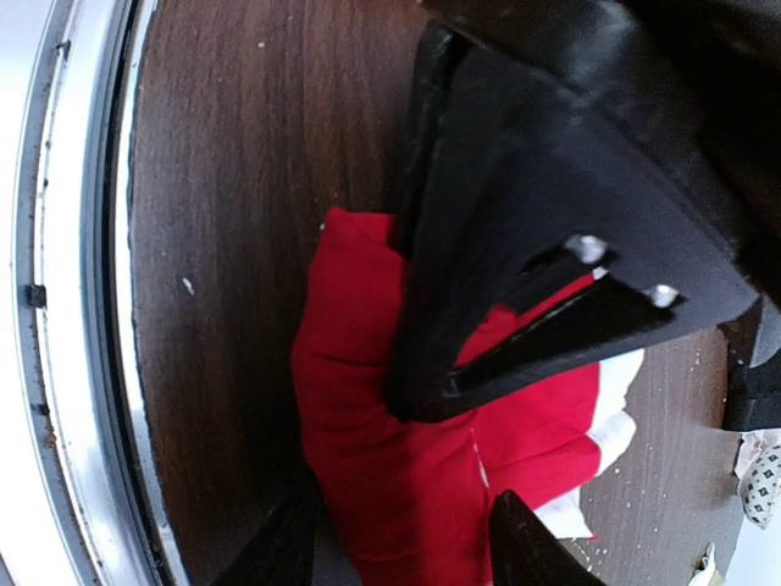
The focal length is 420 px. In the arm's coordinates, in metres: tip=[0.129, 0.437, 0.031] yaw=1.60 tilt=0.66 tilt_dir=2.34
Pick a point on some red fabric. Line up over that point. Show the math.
Red fabric: pixel (408, 495)
Going straight down, the gripper lands at: (402, 513)
Gap right in the picture ≈ 0.000 m
Gap up in the picture ≈ 0.006 m
Picture right, in the arm's axes = (cos(yaw), sin(yaw)) = (cos(1.60), sin(1.60)) = (-0.029, 1.000)
Picture up, in the arm's axes = (-sin(yaw), cos(yaw)) = (-1.000, -0.029)
Move = gap right · picture right + gap up · picture up = 0.000 · (-0.029, 1.000) + 0.006 · (-1.000, -0.029) = (-0.006, 0.000) m
New position = tip + move = (0.129, 0.437) + (-0.006, 0.000) = (0.123, 0.437) m
Distance to move = √((-0.006)² + 0.000²) = 0.006 m
Lined up before moving (within 0.02 m)? 0.006 < 0.02, so yes
